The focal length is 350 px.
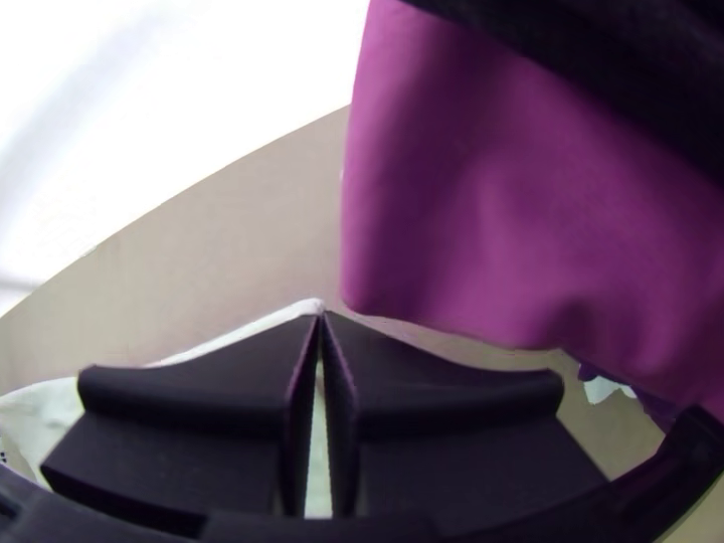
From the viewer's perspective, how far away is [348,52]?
0.245 metres

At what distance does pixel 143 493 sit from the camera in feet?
0.087

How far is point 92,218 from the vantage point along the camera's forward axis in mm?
299

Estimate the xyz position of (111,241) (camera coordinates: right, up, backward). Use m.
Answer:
(-0.252, 0.023, -0.281)

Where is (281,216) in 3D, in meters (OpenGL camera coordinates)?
(-0.057, 0.039, -0.238)

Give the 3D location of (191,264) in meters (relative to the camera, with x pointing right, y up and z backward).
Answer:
(-0.135, 0.003, -0.252)

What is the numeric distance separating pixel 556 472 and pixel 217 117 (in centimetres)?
32.8

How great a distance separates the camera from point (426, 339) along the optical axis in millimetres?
206

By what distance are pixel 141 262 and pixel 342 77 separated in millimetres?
244

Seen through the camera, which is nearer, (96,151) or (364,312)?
(364,312)

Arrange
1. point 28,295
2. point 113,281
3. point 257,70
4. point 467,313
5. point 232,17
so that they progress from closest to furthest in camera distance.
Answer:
point 467,313
point 232,17
point 257,70
point 113,281
point 28,295

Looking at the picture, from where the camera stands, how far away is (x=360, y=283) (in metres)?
0.076

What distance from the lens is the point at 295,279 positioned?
0.230 meters

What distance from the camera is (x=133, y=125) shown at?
24.5 centimetres

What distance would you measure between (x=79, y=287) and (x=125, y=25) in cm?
28.0

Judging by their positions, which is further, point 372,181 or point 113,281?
point 113,281

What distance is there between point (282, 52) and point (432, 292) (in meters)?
0.253

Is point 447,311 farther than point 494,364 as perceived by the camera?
No

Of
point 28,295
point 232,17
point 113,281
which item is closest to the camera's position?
point 232,17

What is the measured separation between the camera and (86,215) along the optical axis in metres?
0.304

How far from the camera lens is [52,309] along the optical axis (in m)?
0.302

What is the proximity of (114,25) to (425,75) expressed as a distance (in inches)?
10.10

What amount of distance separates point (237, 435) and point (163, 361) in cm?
26.1
